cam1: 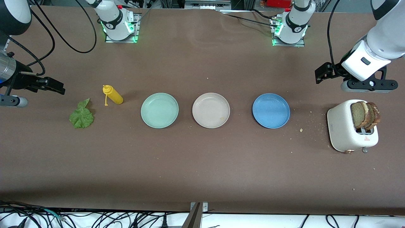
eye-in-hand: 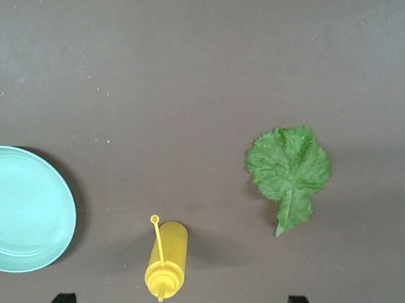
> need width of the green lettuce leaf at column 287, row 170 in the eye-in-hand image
~4.5 in
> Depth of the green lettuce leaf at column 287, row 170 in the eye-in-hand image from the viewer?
~21.2 in
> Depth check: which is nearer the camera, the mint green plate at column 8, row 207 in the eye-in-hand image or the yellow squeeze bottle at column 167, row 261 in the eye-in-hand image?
the yellow squeeze bottle
